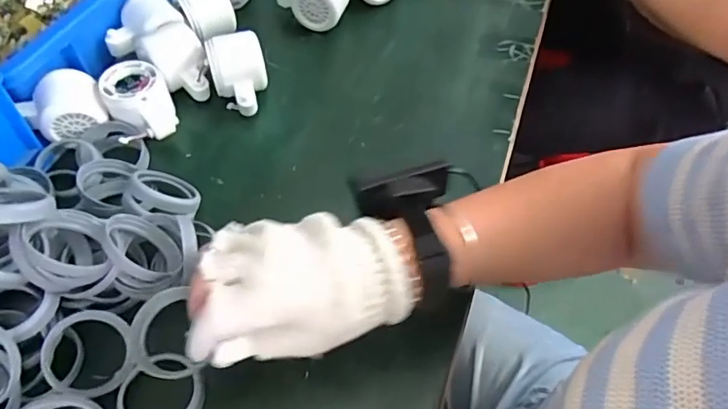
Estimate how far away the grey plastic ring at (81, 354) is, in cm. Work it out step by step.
Edge pixels: (39, 363), (135, 363)
Actual size: about 6.8 cm
Size in the image = 135 - 39 = 96 px
Focal length: about 500 px
Depth = focal length * actual size / size in the image = 500 * 6.8 / 96 = 35.4 cm
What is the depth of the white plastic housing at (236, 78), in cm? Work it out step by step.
Edge pixels: (230, 33), (248, 117)
Actual size: about 8.6 cm
Size in the image = sqrt((248 - 230)^2 + (117 - 33)^2) = 86 px
Depth = focal length * actual size / size in the image = 500 * 8.6 / 86 = 50.0 cm
